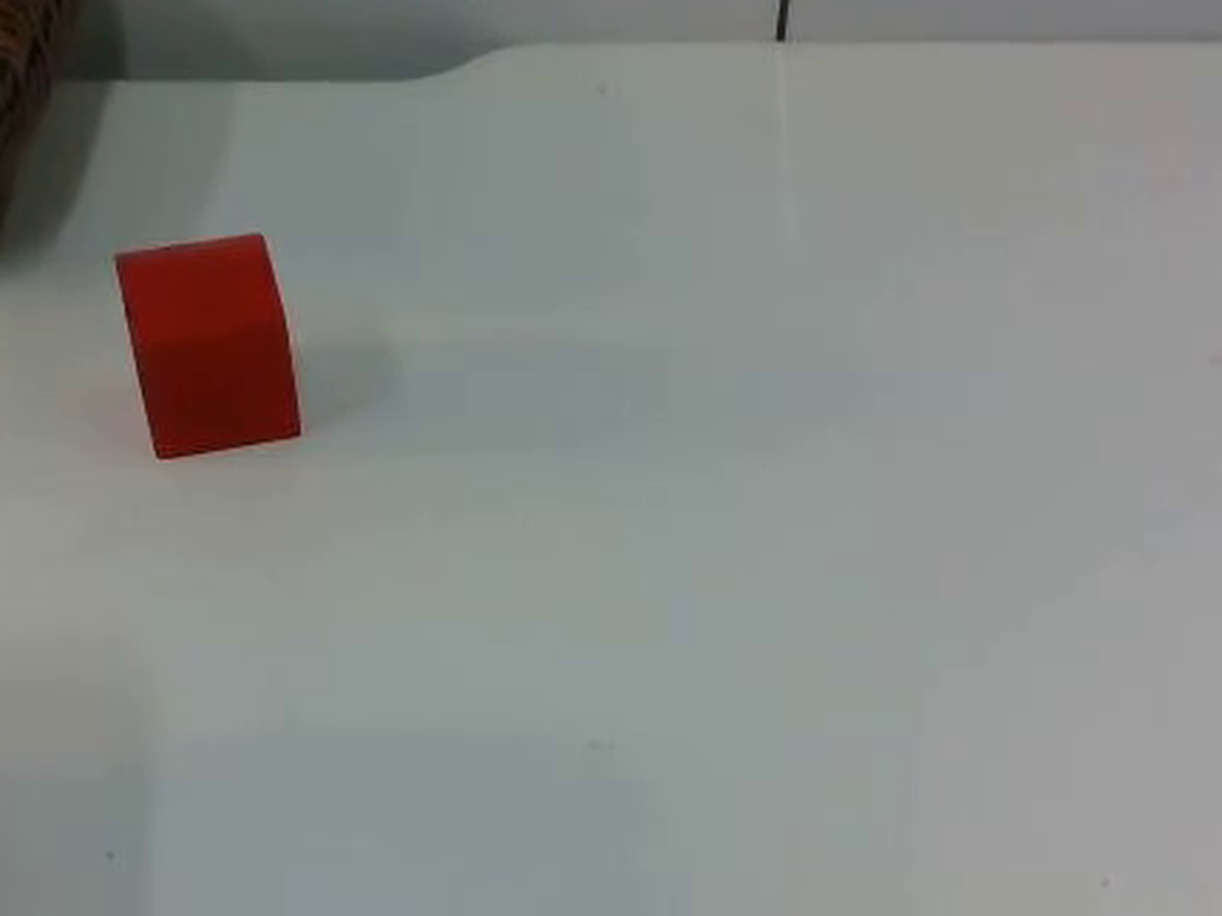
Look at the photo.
estimated width of the red cube at <208, 344> = 4.8cm
the red cube at <208, 344> camera distance = 53.3cm
